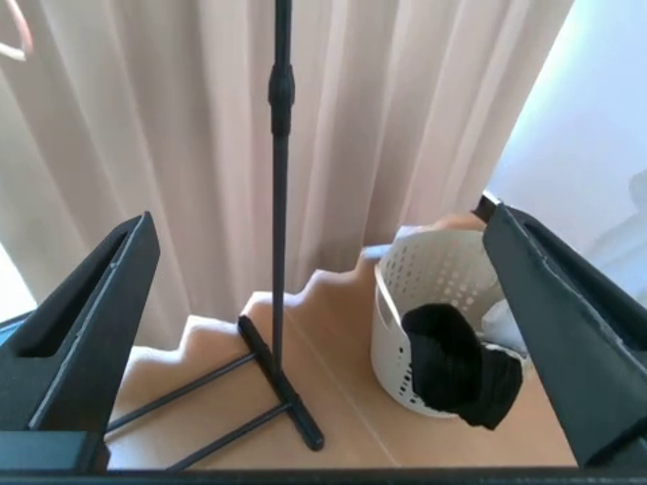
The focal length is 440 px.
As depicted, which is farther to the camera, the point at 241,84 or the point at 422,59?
the point at 422,59

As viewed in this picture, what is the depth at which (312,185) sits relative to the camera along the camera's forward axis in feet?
3.362

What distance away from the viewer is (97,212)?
0.763 m

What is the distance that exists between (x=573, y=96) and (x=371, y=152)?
0.615 m

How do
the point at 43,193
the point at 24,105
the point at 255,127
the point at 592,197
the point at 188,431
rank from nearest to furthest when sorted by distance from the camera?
the point at 24,105
the point at 43,193
the point at 255,127
the point at 188,431
the point at 592,197

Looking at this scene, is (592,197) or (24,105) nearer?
(24,105)

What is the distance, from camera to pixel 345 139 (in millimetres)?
1028

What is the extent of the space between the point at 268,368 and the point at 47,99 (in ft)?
2.626

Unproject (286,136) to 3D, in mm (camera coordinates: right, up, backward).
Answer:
(-52, 146, -606)

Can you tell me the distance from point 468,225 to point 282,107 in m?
1.187

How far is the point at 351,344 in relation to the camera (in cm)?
125.0

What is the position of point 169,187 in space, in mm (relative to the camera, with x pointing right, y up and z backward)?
(-312, 110, -865)

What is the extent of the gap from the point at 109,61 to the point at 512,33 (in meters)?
0.950

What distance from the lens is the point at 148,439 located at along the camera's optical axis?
1.014m

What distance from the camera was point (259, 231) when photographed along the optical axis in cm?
111.6

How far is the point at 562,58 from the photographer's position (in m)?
1.216

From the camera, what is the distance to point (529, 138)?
54.35 inches

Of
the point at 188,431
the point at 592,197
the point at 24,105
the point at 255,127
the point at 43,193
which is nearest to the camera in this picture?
the point at 24,105

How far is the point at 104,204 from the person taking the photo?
74.4 cm

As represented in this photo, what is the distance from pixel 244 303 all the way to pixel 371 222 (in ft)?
1.466

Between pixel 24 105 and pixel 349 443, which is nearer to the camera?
pixel 24 105

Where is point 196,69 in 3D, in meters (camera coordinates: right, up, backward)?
(-0.206, 0.279, -0.692)

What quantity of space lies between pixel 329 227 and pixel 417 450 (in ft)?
1.986
